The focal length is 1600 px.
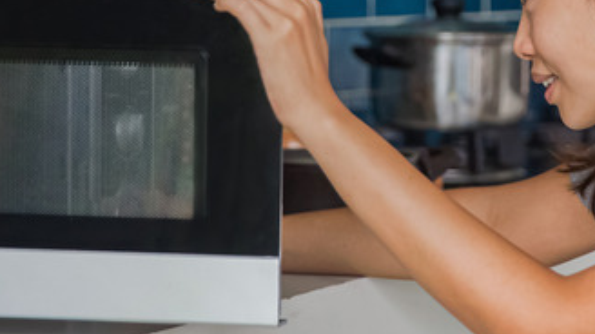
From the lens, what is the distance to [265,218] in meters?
1.14

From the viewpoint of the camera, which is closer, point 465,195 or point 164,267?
point 164,267

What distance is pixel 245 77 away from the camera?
114 cm

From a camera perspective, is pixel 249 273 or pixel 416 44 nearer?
pixel 249 273

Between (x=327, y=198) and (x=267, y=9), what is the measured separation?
438 mm

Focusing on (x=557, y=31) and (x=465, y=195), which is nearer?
(x=557, y=31)

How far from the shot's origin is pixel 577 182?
1.47 metres

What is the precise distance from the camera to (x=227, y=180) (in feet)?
3.77

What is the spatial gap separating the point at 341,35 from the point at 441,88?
24cm

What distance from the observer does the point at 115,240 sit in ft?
3.81

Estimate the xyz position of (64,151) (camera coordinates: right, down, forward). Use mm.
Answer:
(-168, -11, 1173)

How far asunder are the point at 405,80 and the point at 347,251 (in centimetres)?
88

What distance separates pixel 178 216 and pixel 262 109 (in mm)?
98

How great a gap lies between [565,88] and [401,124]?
1051mm

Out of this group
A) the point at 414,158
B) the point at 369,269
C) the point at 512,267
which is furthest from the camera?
the point at 414,158

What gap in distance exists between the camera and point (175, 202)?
116cm

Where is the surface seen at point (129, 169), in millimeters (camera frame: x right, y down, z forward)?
(-120, 2, 1163)

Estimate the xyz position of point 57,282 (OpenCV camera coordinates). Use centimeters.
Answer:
(-17, 8, 117)

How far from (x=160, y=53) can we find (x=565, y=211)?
19.5 inches

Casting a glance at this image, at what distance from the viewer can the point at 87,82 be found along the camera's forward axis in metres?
1.17

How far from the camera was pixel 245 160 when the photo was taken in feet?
3.76

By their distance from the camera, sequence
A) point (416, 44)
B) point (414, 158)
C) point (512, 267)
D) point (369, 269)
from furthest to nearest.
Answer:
1. point (416, 44)
2. point (414, 158)
3. point (369, 269)
4. point (512, 267)

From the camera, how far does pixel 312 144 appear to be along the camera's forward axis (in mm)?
1108
